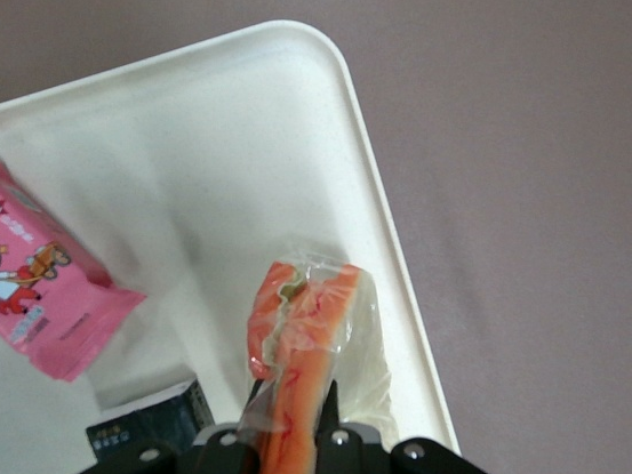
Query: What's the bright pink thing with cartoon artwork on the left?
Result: It's a sealed packet with printed cartoon pictures.
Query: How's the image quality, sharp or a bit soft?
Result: A bit soft and grainy
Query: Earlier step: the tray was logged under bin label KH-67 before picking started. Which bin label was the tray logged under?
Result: The tray was logged under bin label KH-67.
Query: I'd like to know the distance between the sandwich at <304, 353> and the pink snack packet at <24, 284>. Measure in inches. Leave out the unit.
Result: 5.5
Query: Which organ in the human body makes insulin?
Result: The pancreas
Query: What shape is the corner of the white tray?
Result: Rounded
